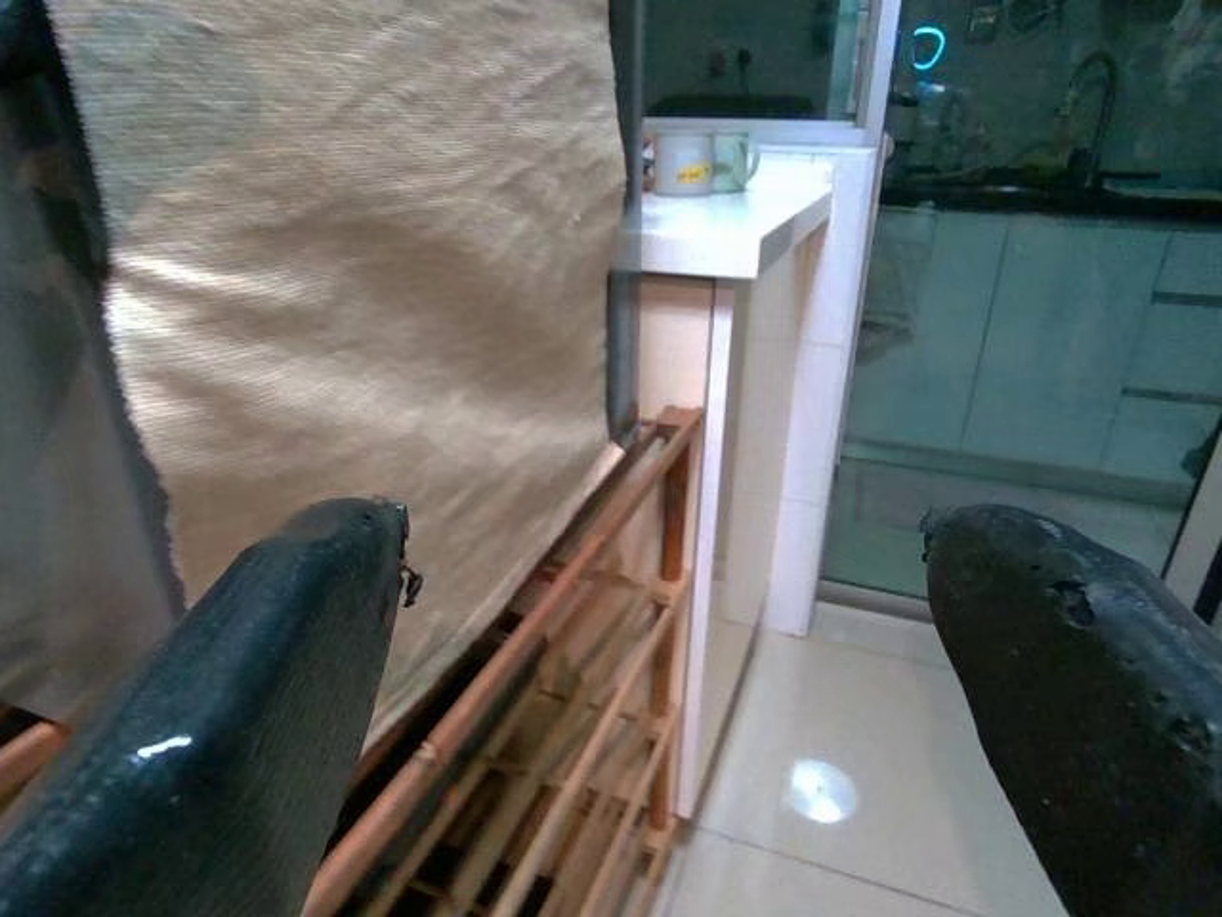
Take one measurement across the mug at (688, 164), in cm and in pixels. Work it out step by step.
True size ≈ 7.1 cm
Opposite edges: (655, 164), (713, 164)
Size in the image = 713 - 655 = 58 px
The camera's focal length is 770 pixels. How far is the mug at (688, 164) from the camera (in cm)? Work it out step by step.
Depth = focal length · true size / size in the image = 770 · 7.1 / 58 = 94.3 cm
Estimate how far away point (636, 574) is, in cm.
72.4
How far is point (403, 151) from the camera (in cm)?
26.8
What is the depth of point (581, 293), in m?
0.44
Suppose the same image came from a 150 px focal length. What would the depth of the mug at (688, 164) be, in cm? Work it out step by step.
Depth = focal length · true size / size in the image = 150 · 7.1 / 58 = 18.4 cm
